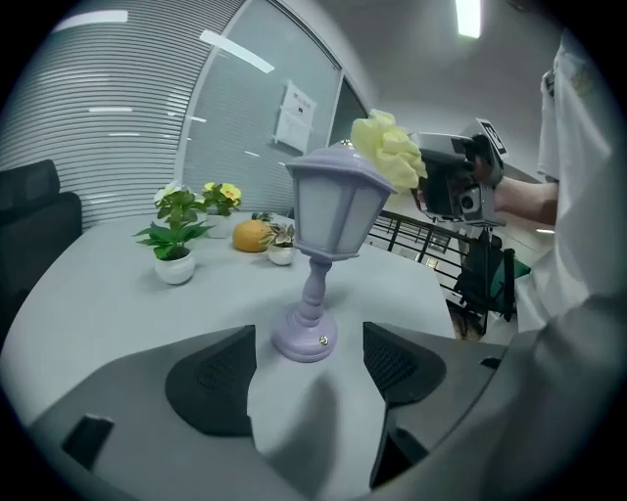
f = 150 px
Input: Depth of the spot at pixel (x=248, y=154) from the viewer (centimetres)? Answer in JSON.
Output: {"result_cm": 75.4}
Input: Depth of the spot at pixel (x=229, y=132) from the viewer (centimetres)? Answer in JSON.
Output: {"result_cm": 61.1}
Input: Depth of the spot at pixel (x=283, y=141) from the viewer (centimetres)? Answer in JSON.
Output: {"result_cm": 89.0}
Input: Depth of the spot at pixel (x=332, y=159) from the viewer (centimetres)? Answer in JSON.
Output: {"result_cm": 7.1}
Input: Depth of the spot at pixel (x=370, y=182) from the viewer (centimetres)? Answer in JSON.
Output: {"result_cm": 7.6}
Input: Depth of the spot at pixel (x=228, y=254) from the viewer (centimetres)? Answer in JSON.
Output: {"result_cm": 30.0}
